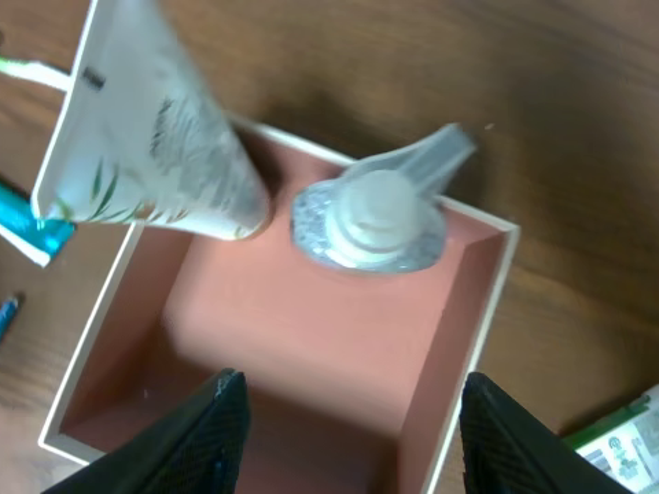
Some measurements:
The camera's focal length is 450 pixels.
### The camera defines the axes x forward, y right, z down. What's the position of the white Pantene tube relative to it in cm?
[15.0, -6.8, -2.7]

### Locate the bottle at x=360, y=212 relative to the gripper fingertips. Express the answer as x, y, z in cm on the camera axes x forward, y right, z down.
[6.0, 0.4, -4.6]

